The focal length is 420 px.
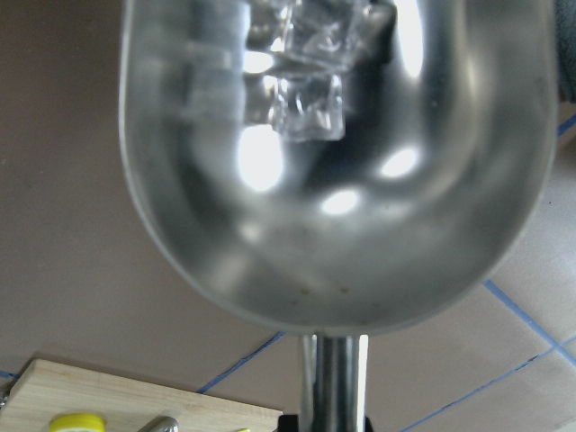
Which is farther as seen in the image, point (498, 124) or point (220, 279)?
point (498, 124)

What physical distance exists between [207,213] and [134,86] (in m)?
0.044

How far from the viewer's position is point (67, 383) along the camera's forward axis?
420 millimetres

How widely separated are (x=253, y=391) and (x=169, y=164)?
0.491 m

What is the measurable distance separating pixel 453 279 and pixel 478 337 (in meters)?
0.521

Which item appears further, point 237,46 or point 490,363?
point 490,363

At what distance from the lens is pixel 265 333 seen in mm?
456

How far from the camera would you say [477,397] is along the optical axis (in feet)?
2.268

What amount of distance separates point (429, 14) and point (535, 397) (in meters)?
0.840

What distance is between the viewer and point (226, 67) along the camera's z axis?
0.353ft

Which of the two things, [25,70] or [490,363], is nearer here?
[25,70]

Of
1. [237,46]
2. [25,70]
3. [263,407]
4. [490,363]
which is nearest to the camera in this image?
[237,46]

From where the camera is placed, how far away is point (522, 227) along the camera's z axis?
15.1 centimetres

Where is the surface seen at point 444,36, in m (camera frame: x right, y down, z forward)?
(0.043, -0.050, 0.116)

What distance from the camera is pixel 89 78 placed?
251 millimetres

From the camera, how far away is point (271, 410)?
56.9 centimetres

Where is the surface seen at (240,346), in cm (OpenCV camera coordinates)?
(-5.4, 14.6, 46.3)

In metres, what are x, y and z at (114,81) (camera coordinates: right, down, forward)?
(-0.107, -0.082, 0.255)

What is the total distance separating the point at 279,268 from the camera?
0.298ft

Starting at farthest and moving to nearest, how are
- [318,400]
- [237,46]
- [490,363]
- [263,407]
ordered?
[490,363]
[263,407]
[237,46]
[318,400]

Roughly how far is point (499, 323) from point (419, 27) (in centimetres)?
52.7

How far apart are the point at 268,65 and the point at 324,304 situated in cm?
6.2

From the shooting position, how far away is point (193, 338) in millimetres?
438
